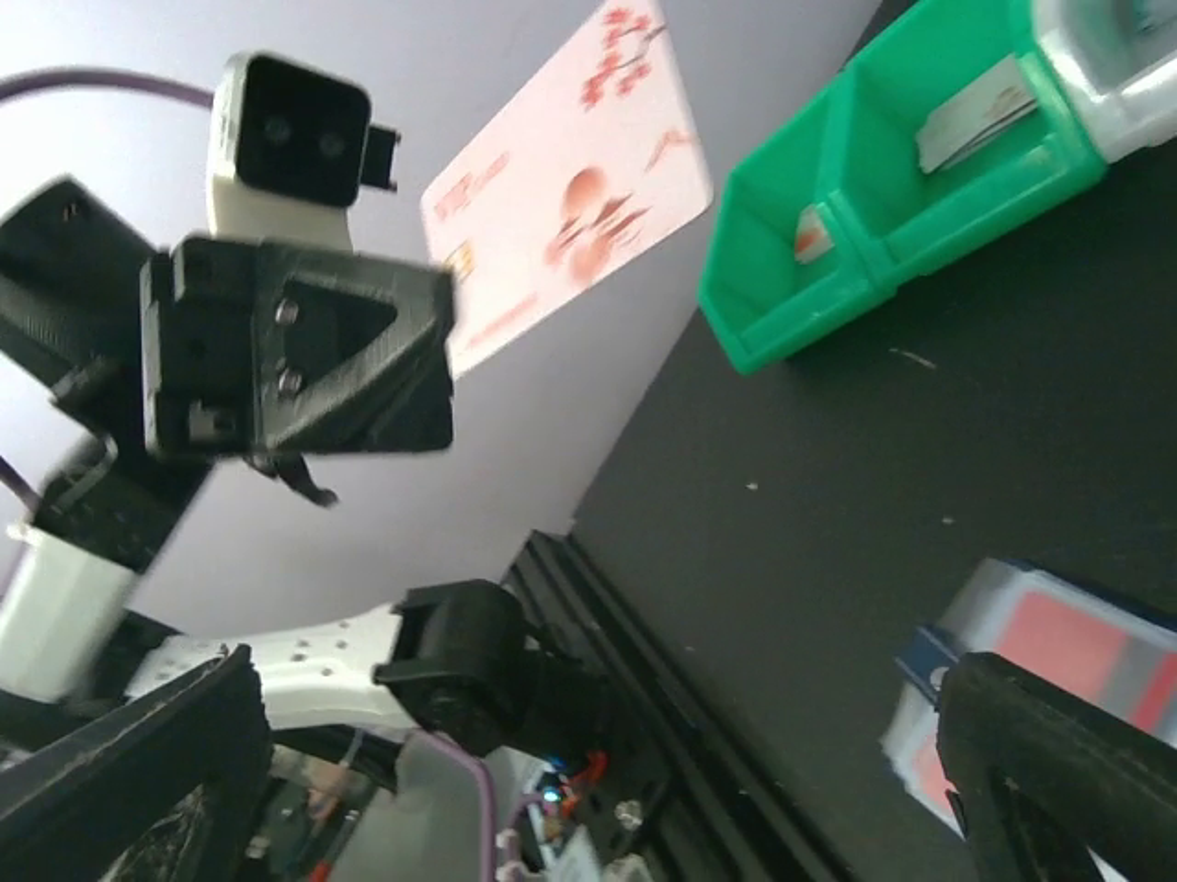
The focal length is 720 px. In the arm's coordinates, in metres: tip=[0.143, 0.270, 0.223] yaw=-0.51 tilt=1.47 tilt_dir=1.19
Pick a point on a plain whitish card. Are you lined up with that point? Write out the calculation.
Plain whitish card: pixel (585, 169)
Going straight down, the gripper lands: below the image
Error right in the image ≈ 0.032 m
Error up in the image ≈ 0.094 m
Image right, in the arm's axes = (cos(yaw), sin(yaw)) = (cos(-0.51), sin(-0.51)) = (0.873, -0.488)
Image up, in the arm's axes = (-sin(yaw), cos(yaw)) = (0.488, 0.873)
Move = error right × image right + error up × image up = 0.032 × (0.873, -0.488) + 0.094 × (0.488, 0.873) = (0.074, 0.066) m
Target = tip + move = (0.143, 0.270) + (0.074, 0.066) = (0.217, 0.336) m
Distance to move = √(0.074² + 0.066²) = 0.099 m
Lined up (within 0.02 m)? 0.099 ≥ 0.02, so no
